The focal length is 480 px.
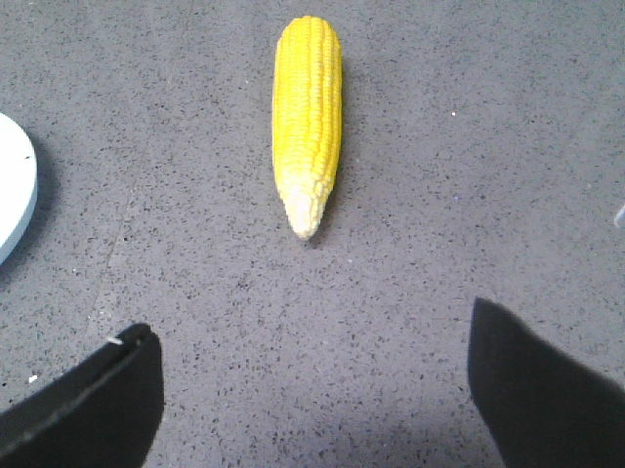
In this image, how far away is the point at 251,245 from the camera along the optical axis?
30.3 cm

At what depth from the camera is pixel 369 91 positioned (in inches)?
15.17

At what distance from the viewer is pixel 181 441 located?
23.9 cm

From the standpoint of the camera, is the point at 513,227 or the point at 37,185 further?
the point at 37,185

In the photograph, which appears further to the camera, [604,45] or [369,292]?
[604,45]

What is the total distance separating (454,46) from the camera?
41.7 centimetres

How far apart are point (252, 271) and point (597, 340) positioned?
198 millimetres

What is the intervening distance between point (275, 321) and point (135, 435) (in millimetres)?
175

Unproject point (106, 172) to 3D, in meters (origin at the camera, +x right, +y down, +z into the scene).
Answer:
(-0.142, -0.035, 0.339)

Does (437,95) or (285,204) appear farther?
(437,95)

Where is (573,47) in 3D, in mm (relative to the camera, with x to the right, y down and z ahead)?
(226, -150, 415)

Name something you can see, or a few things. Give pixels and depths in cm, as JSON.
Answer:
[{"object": "corn", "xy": [308, 117], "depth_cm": 30.7}]

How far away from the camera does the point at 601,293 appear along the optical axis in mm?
283

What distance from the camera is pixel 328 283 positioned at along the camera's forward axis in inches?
11.33

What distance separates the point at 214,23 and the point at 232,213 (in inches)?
8.46

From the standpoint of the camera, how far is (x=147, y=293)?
285 mm

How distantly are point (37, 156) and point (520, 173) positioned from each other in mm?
341

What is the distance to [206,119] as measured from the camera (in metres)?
0.368
